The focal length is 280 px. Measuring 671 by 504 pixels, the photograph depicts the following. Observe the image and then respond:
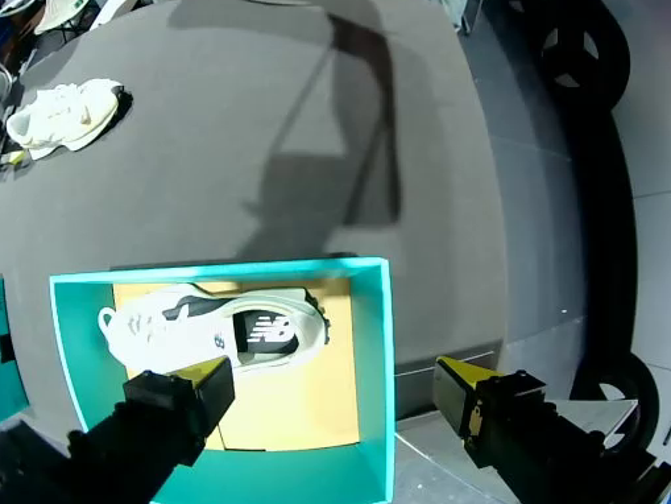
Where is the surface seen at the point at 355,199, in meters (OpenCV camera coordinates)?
(0.027, -0.073, 0.386)

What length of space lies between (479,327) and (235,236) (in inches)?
15.93

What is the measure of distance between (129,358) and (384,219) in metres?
0.396

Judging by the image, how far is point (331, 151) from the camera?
384 millimetres

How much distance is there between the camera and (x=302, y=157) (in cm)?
37.7

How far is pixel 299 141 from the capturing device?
0.378 metres

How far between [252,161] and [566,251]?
1.944 m

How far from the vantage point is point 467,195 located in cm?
41.7

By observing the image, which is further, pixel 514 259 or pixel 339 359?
pixel 514 259

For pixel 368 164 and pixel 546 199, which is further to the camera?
pixel 546 199

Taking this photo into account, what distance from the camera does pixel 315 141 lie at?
0.382m

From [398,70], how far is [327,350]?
47.4cm

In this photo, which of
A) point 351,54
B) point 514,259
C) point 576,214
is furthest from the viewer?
point 576,214

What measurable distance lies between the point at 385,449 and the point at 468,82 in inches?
24.46

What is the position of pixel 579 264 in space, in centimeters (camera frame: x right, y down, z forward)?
(171.9, 7.1, 141.2)

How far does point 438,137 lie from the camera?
0.414 meters

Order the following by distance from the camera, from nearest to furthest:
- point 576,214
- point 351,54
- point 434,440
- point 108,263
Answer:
point 108,263 → point 434,440 → point 351,54 → point 576,214

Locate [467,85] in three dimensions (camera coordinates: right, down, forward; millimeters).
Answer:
(255, -333, 435)

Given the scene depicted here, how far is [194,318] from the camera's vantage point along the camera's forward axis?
256 millimetres

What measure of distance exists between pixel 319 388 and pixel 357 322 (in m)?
0.117

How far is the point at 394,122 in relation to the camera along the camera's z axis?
1.322 feet

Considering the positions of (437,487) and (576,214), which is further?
(576,214)

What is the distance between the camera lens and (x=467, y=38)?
137.9 centimetres
